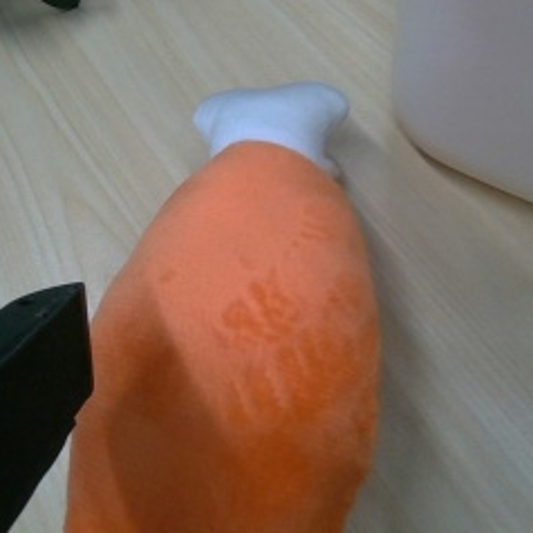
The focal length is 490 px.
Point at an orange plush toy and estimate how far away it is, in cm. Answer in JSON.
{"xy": [225, 433], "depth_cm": 9.9}
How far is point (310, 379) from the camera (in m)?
0.11
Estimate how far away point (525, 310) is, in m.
0.15
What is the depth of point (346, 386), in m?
0.11
